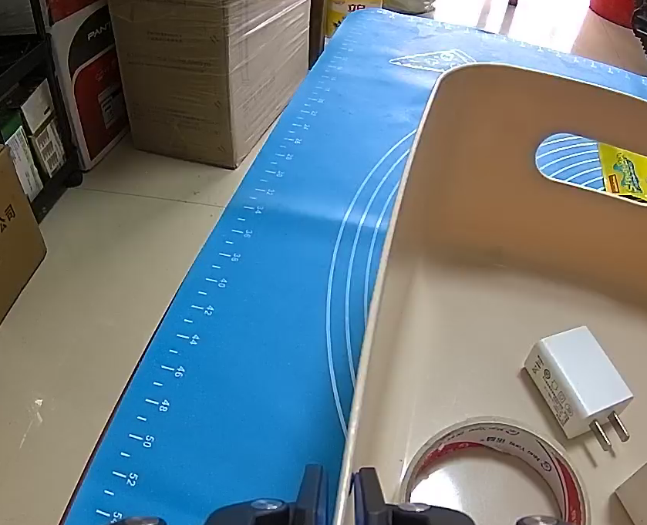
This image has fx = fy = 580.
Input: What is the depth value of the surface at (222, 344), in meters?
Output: 0.287 m.
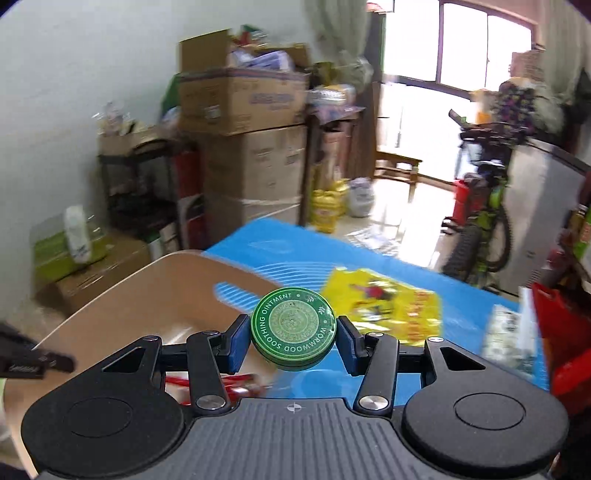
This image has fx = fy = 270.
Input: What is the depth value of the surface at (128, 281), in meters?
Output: 0.273 m.
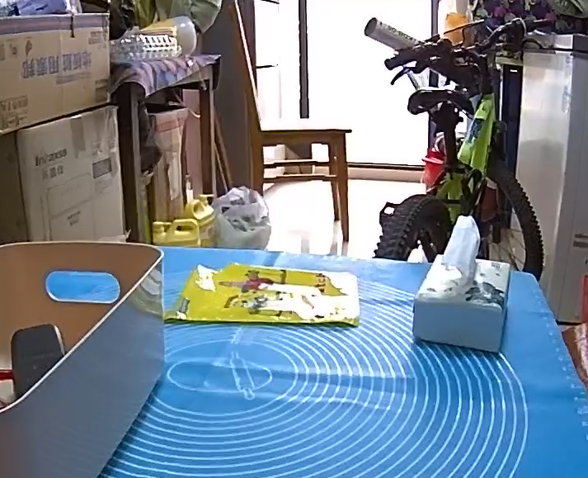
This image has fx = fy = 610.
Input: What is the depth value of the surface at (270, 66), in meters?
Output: 3.020 m.
